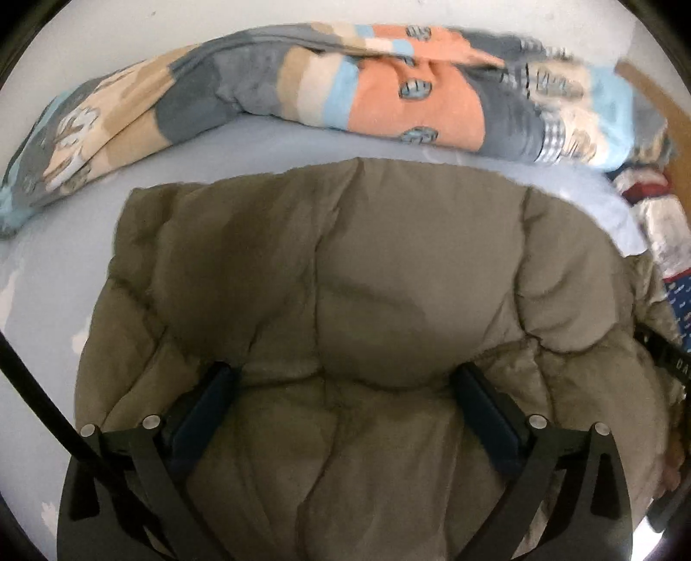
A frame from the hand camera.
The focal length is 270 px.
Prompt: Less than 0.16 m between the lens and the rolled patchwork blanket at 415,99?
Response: no

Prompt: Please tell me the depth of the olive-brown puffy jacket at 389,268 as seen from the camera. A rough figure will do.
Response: roughly 0.09 m

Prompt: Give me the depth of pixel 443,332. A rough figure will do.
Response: roughly 0.10 m

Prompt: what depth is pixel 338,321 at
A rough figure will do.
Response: roughly 0.10 m

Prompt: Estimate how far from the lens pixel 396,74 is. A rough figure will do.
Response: roughly 0.26 m

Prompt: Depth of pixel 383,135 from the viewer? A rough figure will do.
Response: roughly 0.29 m

